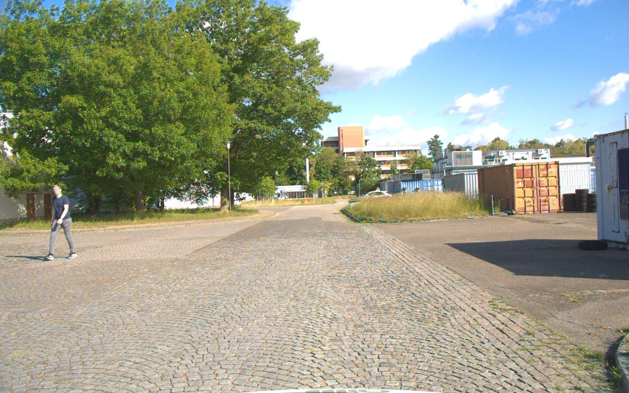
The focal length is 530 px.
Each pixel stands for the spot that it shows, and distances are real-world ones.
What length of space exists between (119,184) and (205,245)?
52.8 ft

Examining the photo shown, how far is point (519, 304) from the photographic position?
23.6 ft

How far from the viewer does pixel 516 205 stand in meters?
27.6

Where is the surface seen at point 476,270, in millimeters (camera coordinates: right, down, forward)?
(3001, 1397, 10103)

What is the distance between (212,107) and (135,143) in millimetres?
4730

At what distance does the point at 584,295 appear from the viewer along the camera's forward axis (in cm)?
737

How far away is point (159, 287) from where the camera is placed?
9281mm

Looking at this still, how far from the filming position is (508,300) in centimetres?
754

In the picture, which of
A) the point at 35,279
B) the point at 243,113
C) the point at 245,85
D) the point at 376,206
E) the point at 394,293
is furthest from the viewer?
the point at 243,113

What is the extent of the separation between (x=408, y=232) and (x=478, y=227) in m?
2.70

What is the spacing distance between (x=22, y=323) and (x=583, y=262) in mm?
9543

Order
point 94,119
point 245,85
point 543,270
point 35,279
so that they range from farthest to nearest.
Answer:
point 245,85 > point 94,119 > point 35,279 > point 543,270

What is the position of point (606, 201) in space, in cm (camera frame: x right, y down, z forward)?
(684, 19, 1262)

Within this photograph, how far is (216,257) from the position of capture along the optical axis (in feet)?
44.3

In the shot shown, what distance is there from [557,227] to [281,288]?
13333 millimetres

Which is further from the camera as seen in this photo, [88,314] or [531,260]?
[531,260]

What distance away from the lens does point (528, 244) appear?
548 inches

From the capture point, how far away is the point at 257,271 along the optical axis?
11.0 metres

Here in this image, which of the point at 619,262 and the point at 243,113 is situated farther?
the point at 243,113

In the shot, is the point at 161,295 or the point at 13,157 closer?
the point at 161,295

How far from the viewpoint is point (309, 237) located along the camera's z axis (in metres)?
19.1

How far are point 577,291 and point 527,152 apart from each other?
63.3m

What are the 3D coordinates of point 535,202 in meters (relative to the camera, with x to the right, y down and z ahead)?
(11.29, 0.44, 27.66)
